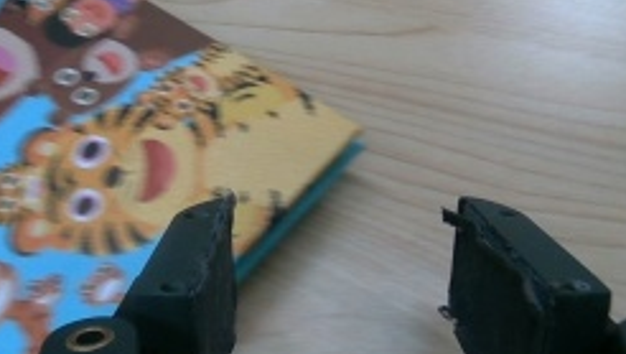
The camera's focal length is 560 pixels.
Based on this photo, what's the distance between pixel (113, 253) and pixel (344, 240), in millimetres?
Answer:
About 55 mm, straight-line.
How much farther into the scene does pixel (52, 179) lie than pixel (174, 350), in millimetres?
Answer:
Pixel (52, 179) is farther by 63 mm.
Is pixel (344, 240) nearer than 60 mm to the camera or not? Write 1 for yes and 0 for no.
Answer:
0
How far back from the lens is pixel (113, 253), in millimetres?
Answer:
119 mm.
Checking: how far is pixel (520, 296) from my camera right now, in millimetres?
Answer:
Roughly 75 mm.
